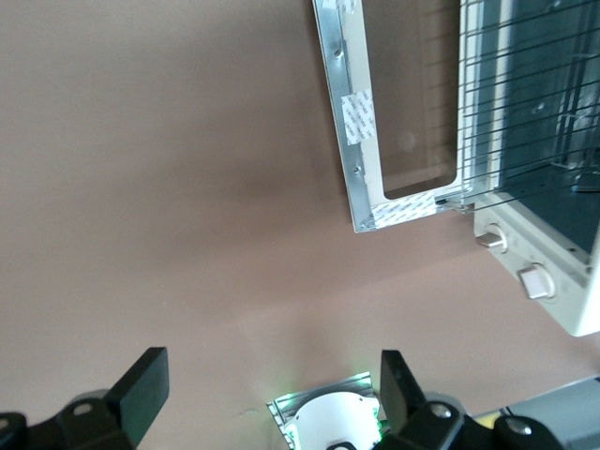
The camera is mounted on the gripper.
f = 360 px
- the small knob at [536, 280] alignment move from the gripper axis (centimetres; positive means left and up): [-24, -3]
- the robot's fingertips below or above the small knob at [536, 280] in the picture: below
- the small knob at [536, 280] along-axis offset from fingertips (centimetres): 20
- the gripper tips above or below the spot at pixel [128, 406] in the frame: above
